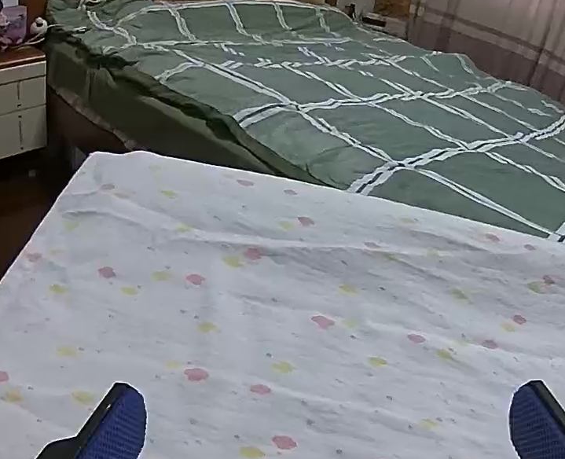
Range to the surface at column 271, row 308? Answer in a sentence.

The camera sees the surface at column 271, row 308 at a depth of 24.3 centimetres.

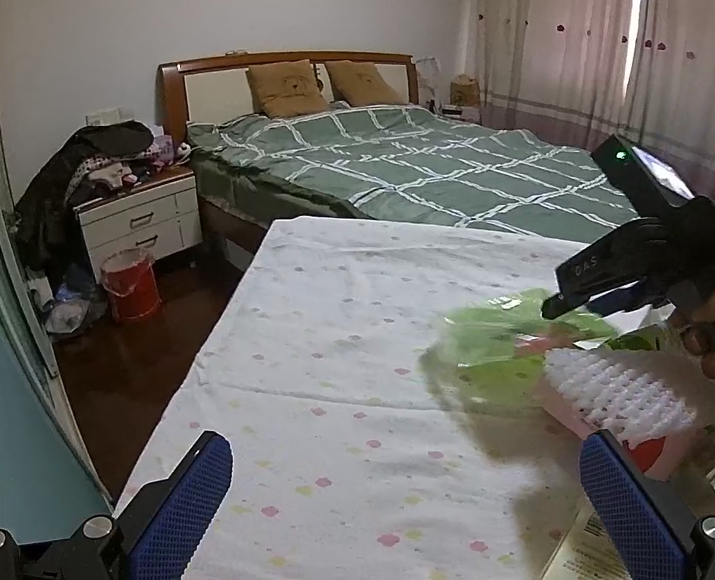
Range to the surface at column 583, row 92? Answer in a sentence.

The camera sees the surface at column 583, row 92 at a depth of 260.7 centimetres.

